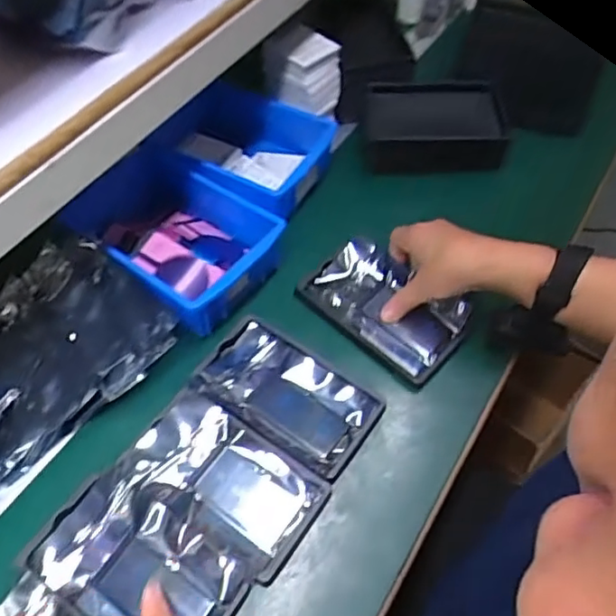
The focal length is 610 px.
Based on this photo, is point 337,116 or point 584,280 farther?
point 337,116

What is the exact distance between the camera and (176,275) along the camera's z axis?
1.992 ft

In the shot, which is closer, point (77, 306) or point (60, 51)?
point (60, 51)

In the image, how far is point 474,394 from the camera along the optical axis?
0.554m

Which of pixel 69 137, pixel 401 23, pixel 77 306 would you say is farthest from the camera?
pixel 401 23

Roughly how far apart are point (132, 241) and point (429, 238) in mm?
296

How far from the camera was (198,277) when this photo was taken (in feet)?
1.981

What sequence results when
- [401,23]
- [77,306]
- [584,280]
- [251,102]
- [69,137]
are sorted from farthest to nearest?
[401,23] → [251,102] → [77,306] → [584,280] → [69,137]

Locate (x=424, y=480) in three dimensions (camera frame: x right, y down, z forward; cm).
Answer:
(9.8, 14.5, 51.2)

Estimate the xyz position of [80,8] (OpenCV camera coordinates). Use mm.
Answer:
(-164, -217, 439)

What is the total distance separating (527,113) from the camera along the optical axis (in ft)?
2.391

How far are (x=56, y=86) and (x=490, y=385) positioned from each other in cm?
45.0

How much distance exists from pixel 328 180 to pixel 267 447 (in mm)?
326

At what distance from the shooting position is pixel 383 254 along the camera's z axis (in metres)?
0.636

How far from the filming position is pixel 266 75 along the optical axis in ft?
2.272

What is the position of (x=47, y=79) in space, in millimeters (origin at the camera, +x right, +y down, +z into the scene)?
(-205, -181, 479)

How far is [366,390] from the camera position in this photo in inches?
21.95

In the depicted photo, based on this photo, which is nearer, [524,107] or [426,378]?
[426,378]

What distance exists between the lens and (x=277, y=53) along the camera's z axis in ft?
2.169

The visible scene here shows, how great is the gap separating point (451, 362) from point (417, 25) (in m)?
0.550

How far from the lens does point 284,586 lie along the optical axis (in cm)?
46.5

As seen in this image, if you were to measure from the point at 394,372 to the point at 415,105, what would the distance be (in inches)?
13.75
